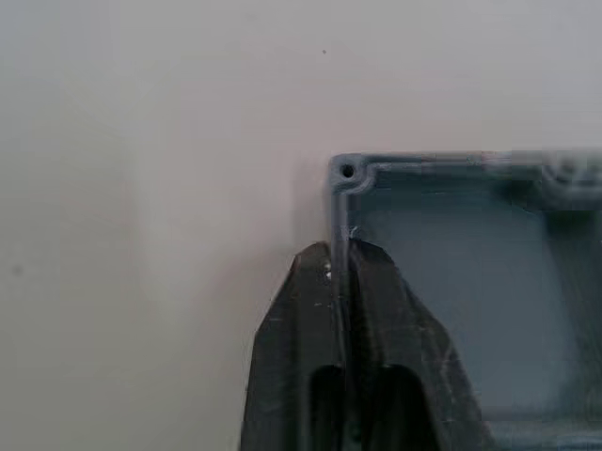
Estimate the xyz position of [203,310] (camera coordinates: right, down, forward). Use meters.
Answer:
(-0.025, 0.023, 0.096)

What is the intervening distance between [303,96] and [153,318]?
0.079 metres

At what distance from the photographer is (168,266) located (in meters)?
0.100

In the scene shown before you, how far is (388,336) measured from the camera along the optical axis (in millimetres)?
60

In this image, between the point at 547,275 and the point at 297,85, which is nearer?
the point at 547,275

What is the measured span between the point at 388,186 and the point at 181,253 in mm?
59

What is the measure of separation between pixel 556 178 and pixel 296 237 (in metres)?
0.068

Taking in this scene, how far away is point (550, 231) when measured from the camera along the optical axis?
9.9 cm

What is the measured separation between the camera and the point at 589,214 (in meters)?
0.099

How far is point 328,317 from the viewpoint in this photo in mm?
64

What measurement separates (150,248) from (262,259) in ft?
0.102

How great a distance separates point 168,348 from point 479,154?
0.095 metres

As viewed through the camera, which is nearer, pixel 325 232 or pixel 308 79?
pixel 325 232

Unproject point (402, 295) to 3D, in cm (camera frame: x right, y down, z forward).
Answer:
(1.8, 1.3, 6.8)

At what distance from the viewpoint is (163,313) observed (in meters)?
0.096

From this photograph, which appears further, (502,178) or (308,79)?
(308,79)

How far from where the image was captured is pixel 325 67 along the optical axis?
12.4cm

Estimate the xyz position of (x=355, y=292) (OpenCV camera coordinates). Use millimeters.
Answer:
(11, 14, 73)

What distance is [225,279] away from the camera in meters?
0.099

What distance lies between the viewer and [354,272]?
7.6 cm
